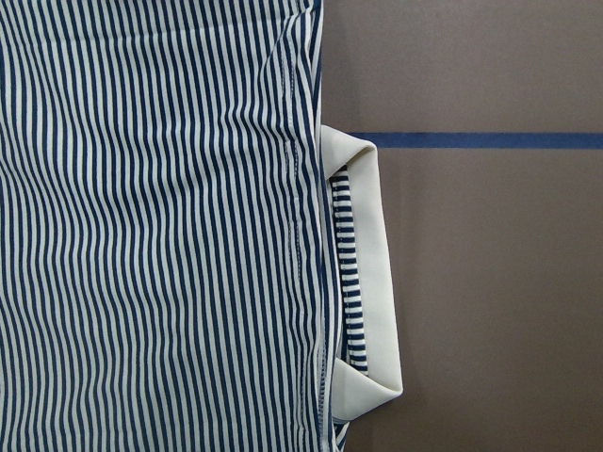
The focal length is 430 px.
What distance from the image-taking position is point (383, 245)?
0.889 feet

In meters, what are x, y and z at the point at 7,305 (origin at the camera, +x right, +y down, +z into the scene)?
(-0.198, 0.055, 0.292)

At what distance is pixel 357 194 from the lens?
0.885 ft

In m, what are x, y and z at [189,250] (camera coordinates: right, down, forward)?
(-0.071, 0.016, 0.276)

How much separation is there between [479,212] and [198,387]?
8.27 inches

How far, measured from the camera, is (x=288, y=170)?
0.27 meters

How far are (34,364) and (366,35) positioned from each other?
31.1 cm

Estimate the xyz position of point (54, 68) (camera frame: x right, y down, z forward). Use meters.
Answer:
(-0.164, -0.103, 0.286)

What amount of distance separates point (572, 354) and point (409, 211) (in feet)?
0.44

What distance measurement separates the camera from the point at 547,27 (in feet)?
0.89

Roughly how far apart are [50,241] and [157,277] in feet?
0.26

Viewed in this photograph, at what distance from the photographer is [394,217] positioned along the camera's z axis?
10.98 inches

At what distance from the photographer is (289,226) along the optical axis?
27.0cm

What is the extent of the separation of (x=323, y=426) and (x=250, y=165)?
0.17 m

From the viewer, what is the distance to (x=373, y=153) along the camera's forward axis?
0.27 m

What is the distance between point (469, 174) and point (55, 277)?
0.910 feet

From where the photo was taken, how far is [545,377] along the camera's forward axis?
27.2 centimetres

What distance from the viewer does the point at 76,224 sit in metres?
0.29
